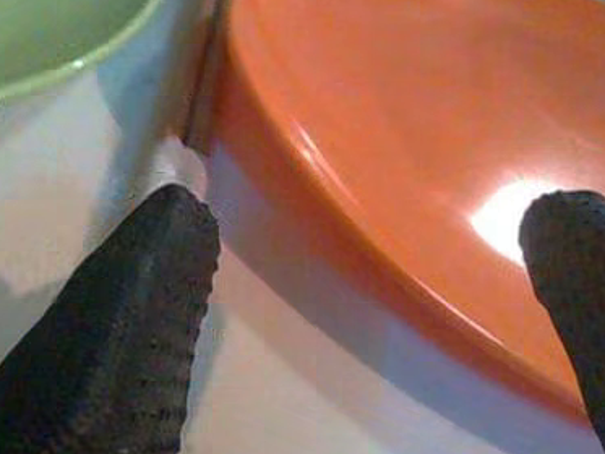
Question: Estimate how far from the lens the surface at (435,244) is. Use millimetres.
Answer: about 165 millimetres

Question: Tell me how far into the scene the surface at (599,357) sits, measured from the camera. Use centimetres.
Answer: about 8.4 centimetres

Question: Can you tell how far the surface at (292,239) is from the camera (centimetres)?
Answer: about 16.1 centimetres

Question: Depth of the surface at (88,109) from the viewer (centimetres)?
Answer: about 16.8 centimetres

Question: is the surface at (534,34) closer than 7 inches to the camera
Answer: no

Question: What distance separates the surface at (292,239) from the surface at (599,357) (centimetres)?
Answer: about 8.8 centimetres

